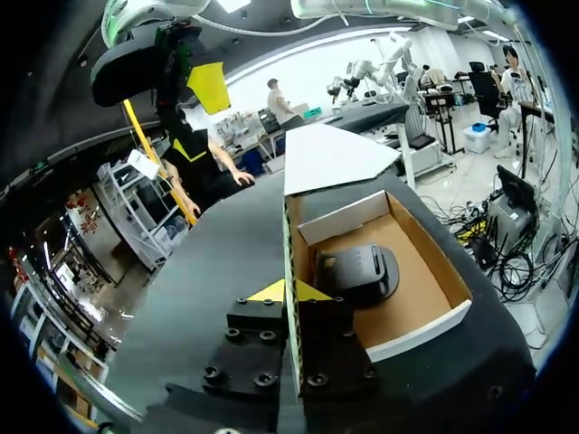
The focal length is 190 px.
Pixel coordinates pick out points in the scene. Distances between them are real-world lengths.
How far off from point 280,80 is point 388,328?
496.4 centimetres

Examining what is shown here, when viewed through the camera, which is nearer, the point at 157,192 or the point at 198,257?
the point at 198,257

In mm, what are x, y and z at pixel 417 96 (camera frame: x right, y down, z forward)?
(1230, -1135, 1298)

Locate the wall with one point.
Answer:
(291, 245)

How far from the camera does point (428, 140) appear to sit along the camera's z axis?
4.434ft

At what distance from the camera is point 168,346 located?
0.678 ft

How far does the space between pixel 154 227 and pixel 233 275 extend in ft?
9.719

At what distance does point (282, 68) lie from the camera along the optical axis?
3.646 metres

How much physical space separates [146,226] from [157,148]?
1897 millimetres

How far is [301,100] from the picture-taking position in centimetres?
407.8

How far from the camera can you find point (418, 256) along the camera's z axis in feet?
0.578

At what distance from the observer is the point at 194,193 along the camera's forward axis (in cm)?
146.8

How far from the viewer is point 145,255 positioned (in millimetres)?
2513

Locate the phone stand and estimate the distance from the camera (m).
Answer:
(357, 272), 0.166 m

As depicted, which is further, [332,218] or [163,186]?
[163,186]

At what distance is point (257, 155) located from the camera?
4.344 meters

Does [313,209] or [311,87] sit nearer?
[313,209]

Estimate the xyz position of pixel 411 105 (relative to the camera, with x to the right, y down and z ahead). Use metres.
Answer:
(1.144, -1.025, 1.344)

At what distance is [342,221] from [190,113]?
5.383 m
